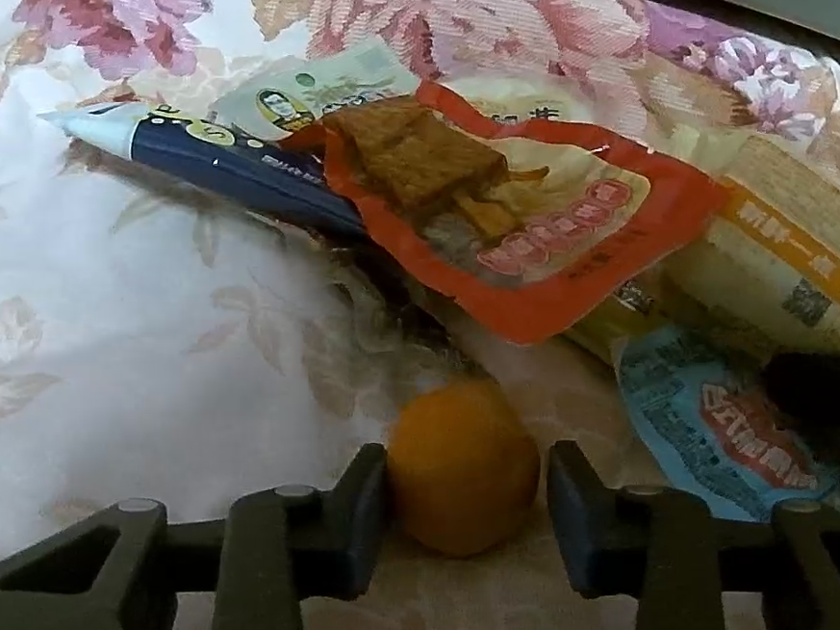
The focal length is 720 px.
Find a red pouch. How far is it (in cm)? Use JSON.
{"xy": [545, 230], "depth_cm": 18.3}
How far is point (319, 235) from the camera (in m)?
0.22
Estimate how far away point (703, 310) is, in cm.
19.4
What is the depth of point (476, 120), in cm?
23.8
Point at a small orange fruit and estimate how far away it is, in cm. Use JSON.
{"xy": [464, 465], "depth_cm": 13.8}
